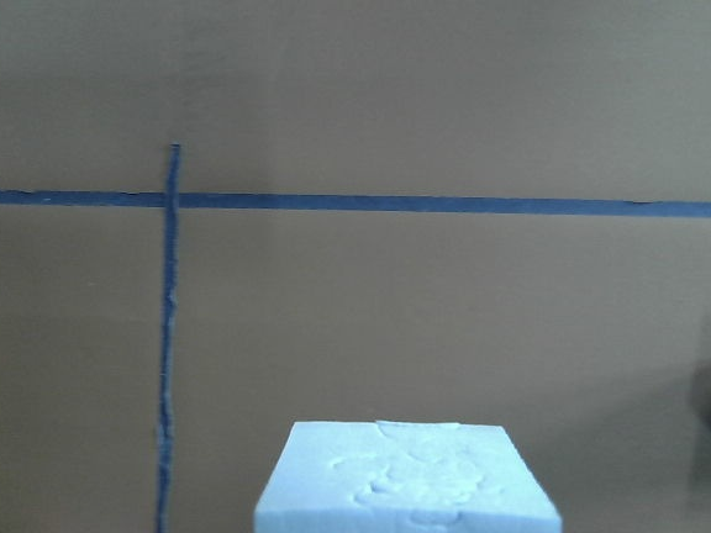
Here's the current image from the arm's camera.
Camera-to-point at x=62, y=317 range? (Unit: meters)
about 0.391 m
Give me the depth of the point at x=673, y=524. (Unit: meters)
about 0.369 m
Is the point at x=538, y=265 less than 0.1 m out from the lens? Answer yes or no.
no
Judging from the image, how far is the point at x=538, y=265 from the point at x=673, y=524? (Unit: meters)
about 0.189 m
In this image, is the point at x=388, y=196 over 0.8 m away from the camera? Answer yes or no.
no
